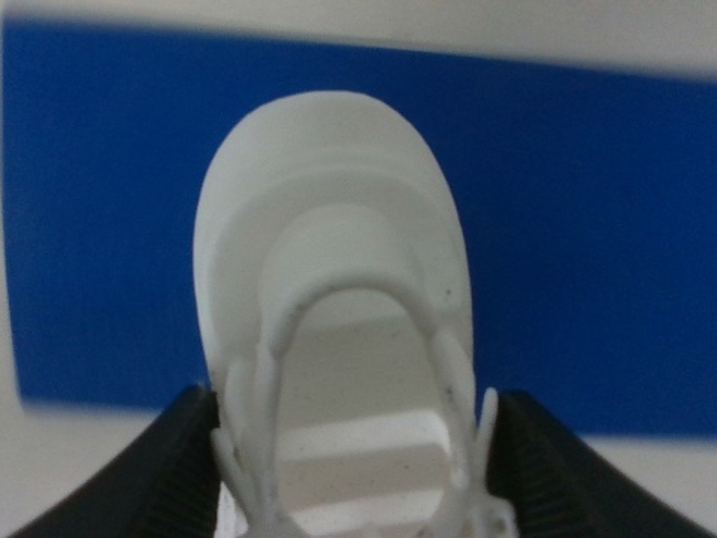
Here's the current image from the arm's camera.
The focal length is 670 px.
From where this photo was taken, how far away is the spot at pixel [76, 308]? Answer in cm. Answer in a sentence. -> The distance between the lens and the spot at pixel [76, 308] is 16.8 cm.
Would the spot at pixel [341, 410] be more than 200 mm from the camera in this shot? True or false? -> False
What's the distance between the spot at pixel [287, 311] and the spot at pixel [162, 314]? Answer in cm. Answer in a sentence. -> The spot at pixel [287, 311] and the spot at pixel [162, 314] sit about 4.6 cm from each other.
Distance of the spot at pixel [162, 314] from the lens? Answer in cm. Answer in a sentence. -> The distance between the lens and the spot at pixel [162, 314] is 17.1 cm.
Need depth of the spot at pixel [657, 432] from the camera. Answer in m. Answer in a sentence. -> From the viewpoint of this photo, the spot at pixel [657, 432] is 0.188 m away.
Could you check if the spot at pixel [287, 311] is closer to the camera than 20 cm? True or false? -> True
